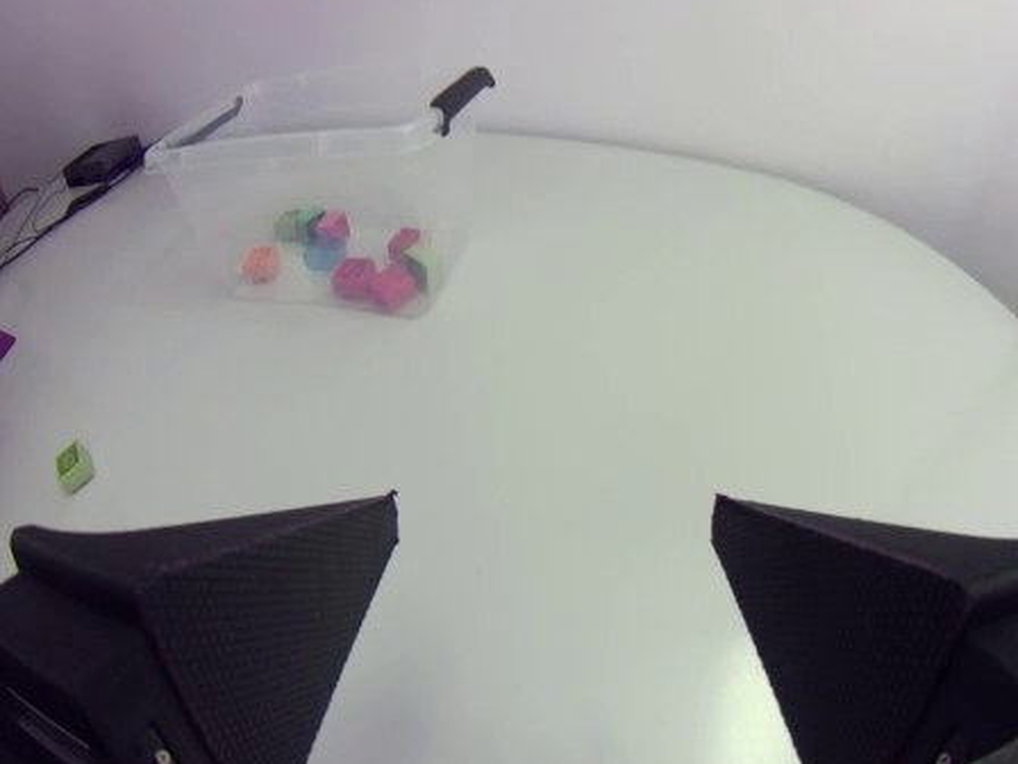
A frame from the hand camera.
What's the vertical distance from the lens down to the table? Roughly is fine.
293 mm
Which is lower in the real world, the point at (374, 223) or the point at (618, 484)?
the point at (618, 484)
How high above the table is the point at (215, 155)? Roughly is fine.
172 mm
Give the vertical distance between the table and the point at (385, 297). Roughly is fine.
21 mm
